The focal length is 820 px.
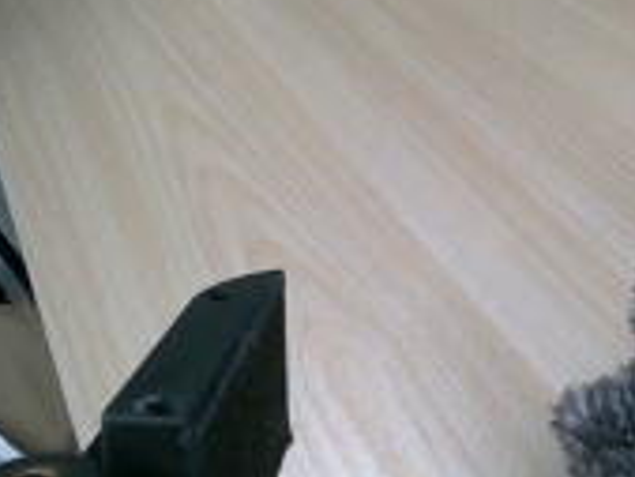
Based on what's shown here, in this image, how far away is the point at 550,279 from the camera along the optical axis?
0.182m

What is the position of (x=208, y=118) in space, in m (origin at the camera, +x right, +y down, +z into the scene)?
(-0.036, -0.041, 0.285)

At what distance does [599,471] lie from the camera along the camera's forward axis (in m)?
0.132

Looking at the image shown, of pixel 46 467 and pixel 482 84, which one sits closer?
pixel 46 467

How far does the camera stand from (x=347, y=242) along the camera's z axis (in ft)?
0.722

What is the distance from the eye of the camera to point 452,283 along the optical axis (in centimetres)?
19.5

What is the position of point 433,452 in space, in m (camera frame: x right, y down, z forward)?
(0.025, 0.046, 0.171)

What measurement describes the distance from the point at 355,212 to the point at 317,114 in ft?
0.155

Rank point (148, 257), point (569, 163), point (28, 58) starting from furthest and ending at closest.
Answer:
point (28, 58), point (148, 257), point (569, 163)

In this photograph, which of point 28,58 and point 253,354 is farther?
point 28,58

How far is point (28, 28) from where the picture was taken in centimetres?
39.8

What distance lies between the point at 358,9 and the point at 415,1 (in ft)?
0.073

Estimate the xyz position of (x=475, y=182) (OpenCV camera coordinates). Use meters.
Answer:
(0.042, -0.015, 0.211)

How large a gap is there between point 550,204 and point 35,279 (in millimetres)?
171

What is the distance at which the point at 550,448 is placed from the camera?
0.522 ft

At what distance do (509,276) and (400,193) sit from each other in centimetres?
4.5

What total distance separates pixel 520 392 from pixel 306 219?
0.087 meters

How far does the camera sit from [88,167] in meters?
0.303

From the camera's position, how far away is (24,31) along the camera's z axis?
15.66 inches

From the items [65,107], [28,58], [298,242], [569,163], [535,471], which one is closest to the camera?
[535,471]

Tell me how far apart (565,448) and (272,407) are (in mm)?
69

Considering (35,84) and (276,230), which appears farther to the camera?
(35,84)

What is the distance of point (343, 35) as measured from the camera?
27.7 centimetres
